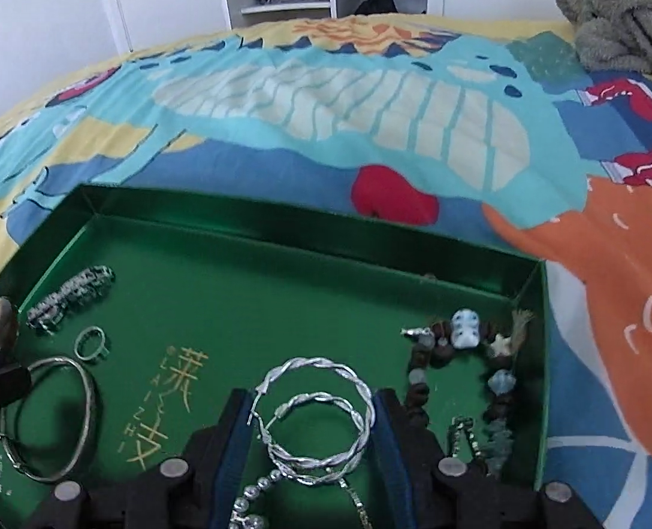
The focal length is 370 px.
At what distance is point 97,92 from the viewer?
48.5 centimetres

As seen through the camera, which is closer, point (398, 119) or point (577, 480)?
point (577, 480)

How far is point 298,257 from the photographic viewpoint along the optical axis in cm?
19.5

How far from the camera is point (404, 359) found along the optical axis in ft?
0.506

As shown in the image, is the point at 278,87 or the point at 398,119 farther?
the point at 278,87

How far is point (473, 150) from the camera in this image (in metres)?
0.244

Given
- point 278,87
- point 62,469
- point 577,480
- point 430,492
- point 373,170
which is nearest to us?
point 430,492

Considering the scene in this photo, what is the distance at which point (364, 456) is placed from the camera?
127 mm

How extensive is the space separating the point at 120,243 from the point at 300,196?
0.122m

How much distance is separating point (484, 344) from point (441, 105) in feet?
0.809

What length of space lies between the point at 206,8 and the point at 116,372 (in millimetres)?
2069

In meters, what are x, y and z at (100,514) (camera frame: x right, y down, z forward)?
(-0.051, 0.055, 0.057)

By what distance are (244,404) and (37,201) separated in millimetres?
316

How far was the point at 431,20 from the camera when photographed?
673 mm

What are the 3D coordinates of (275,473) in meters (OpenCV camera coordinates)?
(-0.019, 0.078, 0.121)

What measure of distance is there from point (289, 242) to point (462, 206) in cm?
10.1

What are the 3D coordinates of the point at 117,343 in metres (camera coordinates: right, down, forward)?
(-0.108, 0.039, 0.166)

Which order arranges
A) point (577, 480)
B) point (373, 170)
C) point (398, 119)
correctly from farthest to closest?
point (398, 119)
point (373, 170)
point (577, 480)

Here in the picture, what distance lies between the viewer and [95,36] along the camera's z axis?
5.226ft

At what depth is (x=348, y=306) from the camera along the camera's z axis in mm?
174

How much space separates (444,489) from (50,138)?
0.562 meters

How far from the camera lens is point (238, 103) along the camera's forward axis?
333 mm

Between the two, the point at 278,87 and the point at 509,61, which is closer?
the point at 278,87
